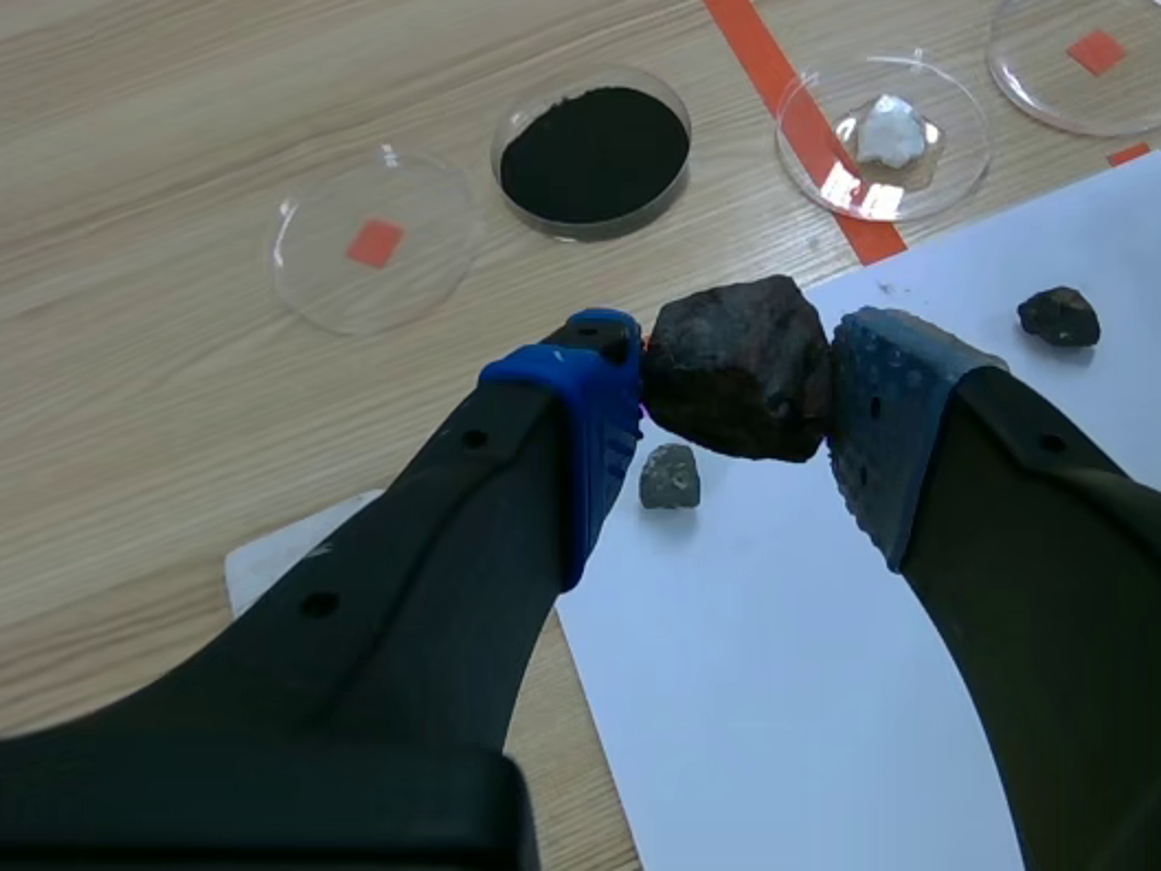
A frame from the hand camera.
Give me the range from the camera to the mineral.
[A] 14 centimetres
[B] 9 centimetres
[A]
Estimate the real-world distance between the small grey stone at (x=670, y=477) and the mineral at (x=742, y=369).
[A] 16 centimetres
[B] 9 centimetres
[A]
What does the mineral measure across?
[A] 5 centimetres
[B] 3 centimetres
[B]
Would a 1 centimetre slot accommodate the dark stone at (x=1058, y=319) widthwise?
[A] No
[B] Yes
[A]
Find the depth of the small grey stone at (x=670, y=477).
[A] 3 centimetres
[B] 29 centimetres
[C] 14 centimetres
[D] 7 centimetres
[B]
